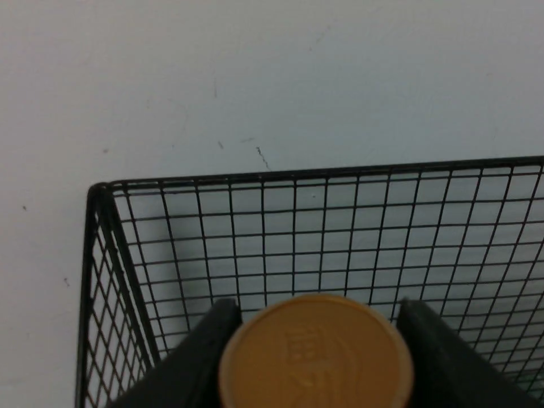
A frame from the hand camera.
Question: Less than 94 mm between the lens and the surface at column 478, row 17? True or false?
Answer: false

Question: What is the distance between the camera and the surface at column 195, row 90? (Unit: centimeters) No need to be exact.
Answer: ~22 cm

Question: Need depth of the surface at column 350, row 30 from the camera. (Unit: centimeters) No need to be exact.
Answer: ~22 cm

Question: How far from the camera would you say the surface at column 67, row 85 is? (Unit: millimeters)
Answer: ~219 mm

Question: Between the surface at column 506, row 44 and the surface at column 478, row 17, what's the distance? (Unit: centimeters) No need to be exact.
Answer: ~2 cm

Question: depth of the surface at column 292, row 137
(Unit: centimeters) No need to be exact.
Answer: ~24 cm

